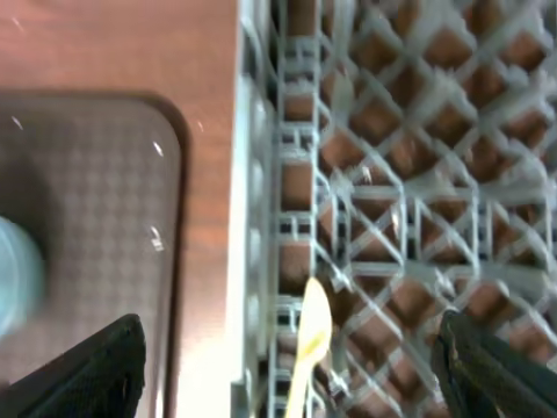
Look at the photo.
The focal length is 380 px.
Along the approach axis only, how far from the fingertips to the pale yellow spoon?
131 millimeters.

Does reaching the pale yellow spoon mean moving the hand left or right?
Right.

